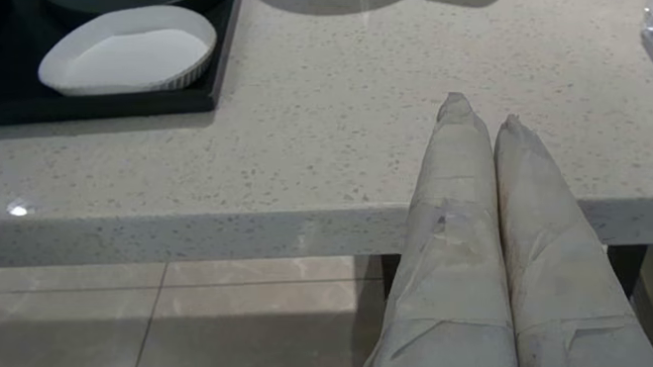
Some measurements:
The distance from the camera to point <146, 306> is 141.4 cm.
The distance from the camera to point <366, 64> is 42.5 cm.
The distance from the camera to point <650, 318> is 106.0 cm.
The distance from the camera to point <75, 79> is 42.0 cm.
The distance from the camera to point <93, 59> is 43.8 cm.
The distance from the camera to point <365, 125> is 38.1 cm.
